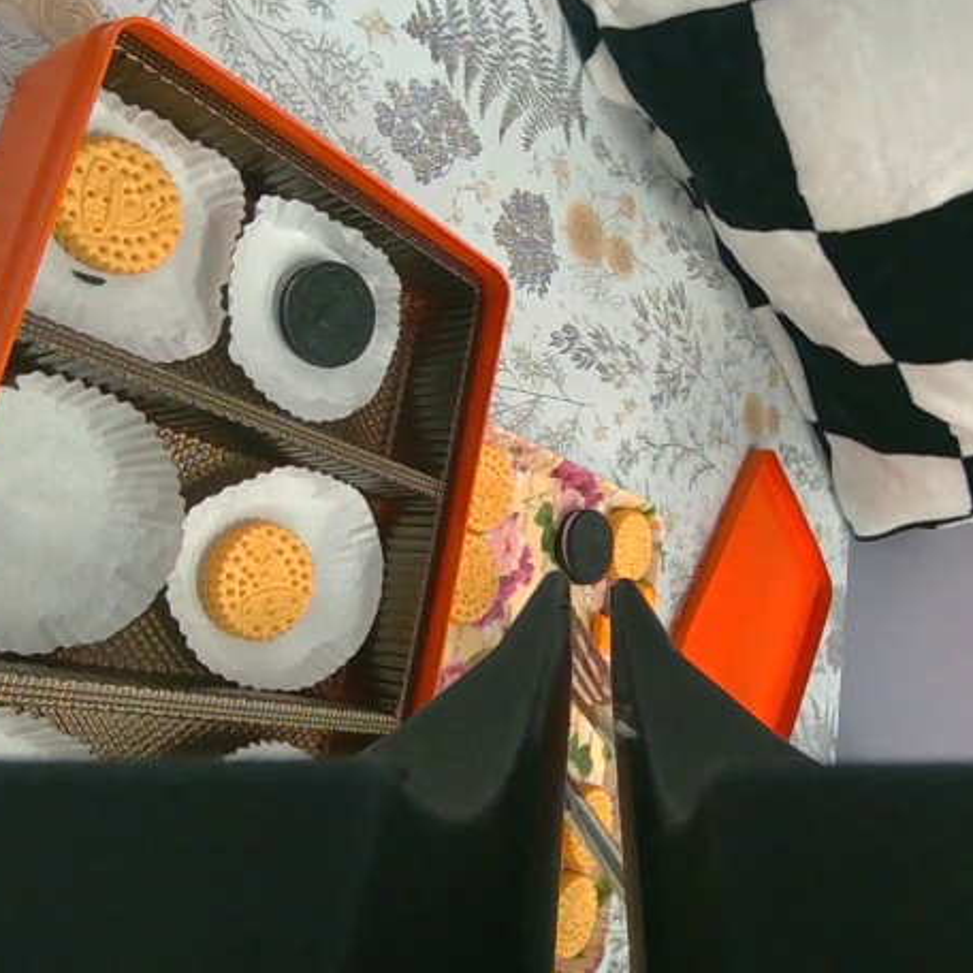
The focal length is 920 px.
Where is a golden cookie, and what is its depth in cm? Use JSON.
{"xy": [120, 220], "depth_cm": 32.6}
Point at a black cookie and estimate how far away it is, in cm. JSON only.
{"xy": [321, 301], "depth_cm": 40.0}
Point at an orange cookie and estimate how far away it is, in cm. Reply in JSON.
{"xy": [630, 523], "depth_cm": 59.6}
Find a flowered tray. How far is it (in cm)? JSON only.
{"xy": [560, 487], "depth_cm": 55.3}
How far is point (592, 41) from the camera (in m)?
0.580
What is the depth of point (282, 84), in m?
0.402
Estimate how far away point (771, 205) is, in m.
0.600
